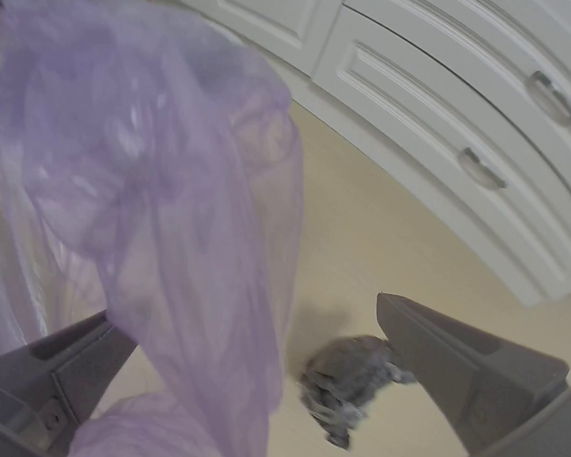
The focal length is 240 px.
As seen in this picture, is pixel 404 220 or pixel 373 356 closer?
pixel 373 356

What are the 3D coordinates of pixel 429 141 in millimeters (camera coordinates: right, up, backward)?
(287, 157, -423)

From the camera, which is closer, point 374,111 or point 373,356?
point 373,356

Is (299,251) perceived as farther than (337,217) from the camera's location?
No

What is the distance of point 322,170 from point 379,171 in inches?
6.07

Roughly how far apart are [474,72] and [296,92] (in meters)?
0.391

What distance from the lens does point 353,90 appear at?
0.446m

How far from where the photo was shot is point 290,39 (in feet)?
1.451

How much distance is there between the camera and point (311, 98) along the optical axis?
0.525 m

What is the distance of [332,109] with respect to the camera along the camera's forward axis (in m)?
0.515

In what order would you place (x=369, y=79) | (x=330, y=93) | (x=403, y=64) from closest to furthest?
(x=403, y=64)
(x=369, y=79)
(x=330, y=93)

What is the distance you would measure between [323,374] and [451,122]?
44.4 cm

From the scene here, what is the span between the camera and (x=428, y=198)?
0.508 meters

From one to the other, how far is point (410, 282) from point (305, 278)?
0.202 meters

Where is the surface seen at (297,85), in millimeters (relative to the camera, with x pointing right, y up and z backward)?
(36, 339, -520)

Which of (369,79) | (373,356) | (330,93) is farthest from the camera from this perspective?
(330,93)

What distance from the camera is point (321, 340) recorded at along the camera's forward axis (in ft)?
1.067

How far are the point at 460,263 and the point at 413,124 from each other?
31.4 centimetres

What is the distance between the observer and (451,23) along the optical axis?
0.261 m

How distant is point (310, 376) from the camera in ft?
0.708

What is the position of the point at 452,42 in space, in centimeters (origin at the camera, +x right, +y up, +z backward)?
(28.3, 28.1, -28.0)

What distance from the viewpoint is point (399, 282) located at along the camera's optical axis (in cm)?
40.9

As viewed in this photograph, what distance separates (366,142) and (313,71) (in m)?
0.200
